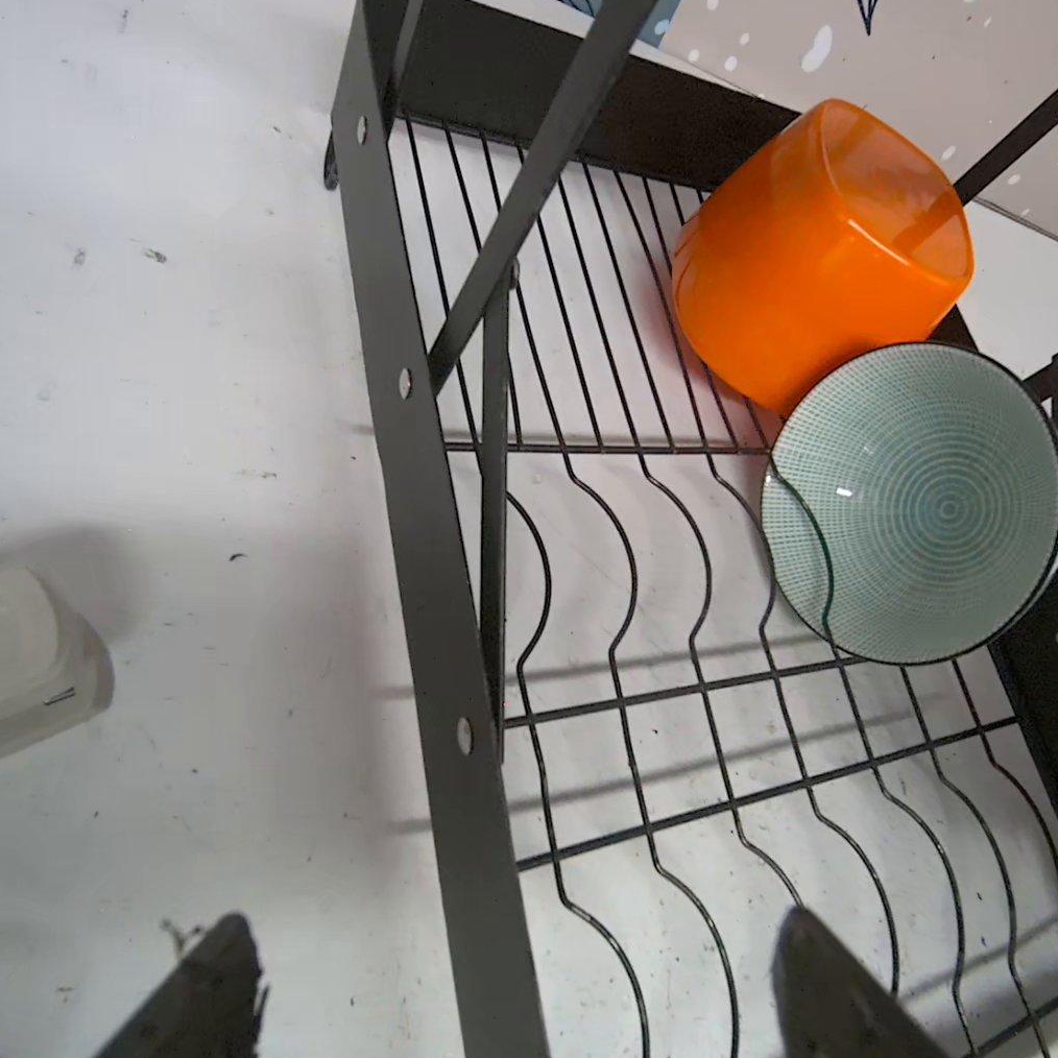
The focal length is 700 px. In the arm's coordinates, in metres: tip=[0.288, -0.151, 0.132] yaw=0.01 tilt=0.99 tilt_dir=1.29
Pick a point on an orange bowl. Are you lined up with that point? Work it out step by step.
Orange bowl: at (815, 253)
Spot straight below the gripper: (324, 933)
Gap right in the image ≈ 0.145 m
Gap up in the image ≈ 0.218 m
Image right, in the arm's axes = (cos(yaw), sin(yaw)) = (cos(0.01), sin(0.01)) = (1.000, 0.010)
Image up, in the arm's axes = (-sin(yaw), cos(yaw)) = (-0.010, 1.000)
Move = gap right × image right + gap up × image up = 0.145 × (1.000, 0.010) + 0.218 × (-0.010, 1.000) = (0.143, 0.219) m
Target = tip + move = (0.288, -0.151) + (0.143, 0.219) = (0.431, 0.068) m
Distance to move = √(0.143² + 0.219²) = 0.262 m
Lined up (within 0.02 m)? 0.262 ≥ 0.02, so no
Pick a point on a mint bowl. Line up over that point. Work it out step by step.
Mint bowl: at (914, 503)
Spot straight below the gripper: (324, 933)
Gap right in the image ≈ 0.202 m
Gap up in the image ≈ 0.139 m
Image right, in the arm's axes = (cos(yaw), sin(yaw)) = (cos(0.01), sin(0.01)) = (1.000, 0.010)
Image up, in the arm's axes = (-sin(yaw), cos(yaw)) = (-0.010, 1.000)
Move = gap right × image right + gap up × image up = 0.202 × (1.000, 0.010) + 0.139 × (-0.010, 1.000) = (0.201, 0.141) m
Target = tip + move = (0.288, -0.151) + (0.201, 0.141) = (0.489, -0.010) m
Distance to move = √(0.201² + 0.141²) = 0.246 m
Lined up before the move (within 0.02 m)? 0.246 ≥ 0.02, so no
